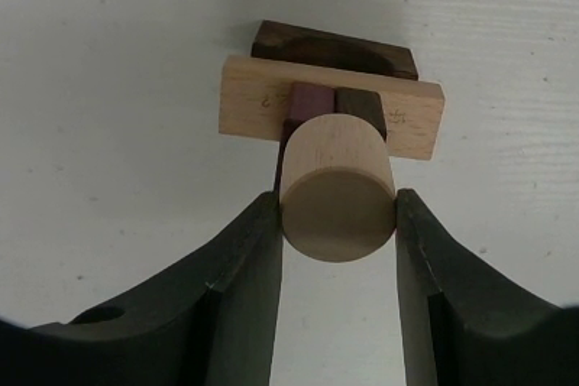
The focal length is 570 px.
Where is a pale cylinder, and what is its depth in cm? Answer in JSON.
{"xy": [336, 178], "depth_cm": 13.7}
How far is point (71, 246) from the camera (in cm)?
26.9
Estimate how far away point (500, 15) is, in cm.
22.4
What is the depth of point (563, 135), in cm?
24.9
